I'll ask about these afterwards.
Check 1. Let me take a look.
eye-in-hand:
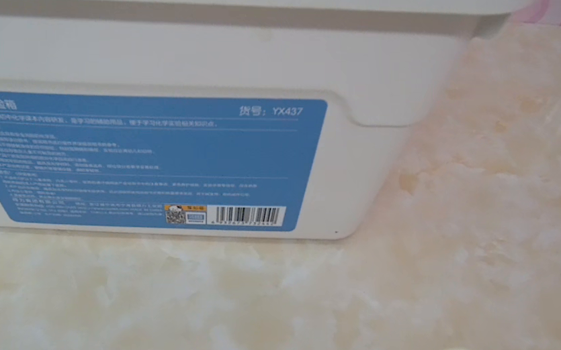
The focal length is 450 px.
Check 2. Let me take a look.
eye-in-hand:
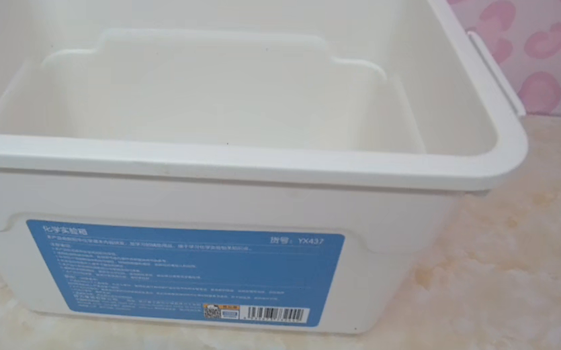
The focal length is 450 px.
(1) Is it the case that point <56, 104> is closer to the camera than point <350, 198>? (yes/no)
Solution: No
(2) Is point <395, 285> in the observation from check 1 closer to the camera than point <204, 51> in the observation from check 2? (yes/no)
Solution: Yes
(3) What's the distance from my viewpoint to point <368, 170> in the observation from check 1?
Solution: 25.6 centimetres
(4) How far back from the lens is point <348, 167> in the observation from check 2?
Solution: 20.4 centimetres
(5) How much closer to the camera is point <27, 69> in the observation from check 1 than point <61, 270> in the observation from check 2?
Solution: 8.4 centimetres
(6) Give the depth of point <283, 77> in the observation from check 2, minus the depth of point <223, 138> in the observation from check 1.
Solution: 19.4 centimetres
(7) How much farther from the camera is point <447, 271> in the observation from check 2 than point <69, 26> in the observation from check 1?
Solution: 22.4 centimetres
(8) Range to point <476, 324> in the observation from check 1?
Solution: 28.7 centimetres
